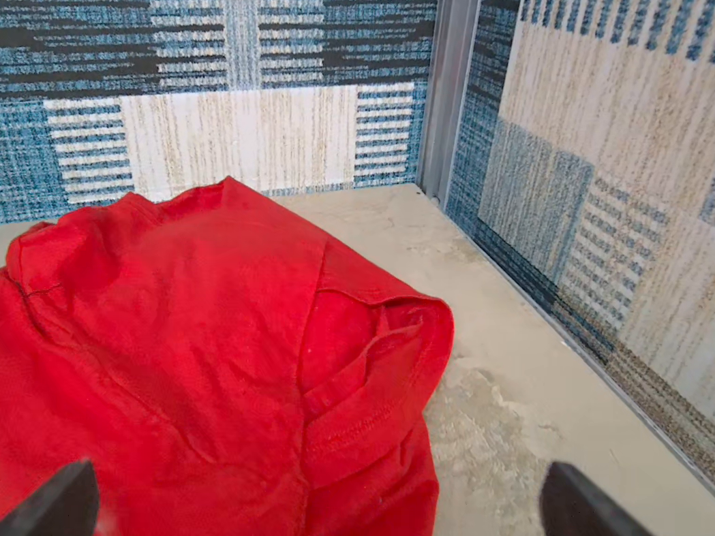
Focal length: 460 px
**Question:** Horizontal alignment with the bright red cloth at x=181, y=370 requires moving which way, left or right?
**Answer:** left

